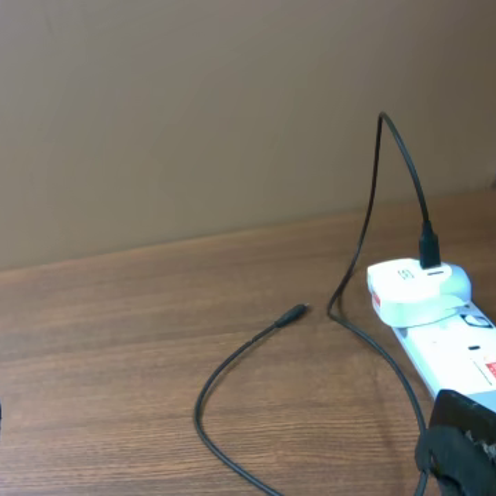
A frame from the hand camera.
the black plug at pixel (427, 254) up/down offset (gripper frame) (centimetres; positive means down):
8
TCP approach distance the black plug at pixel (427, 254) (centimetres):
24
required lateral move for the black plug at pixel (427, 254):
right
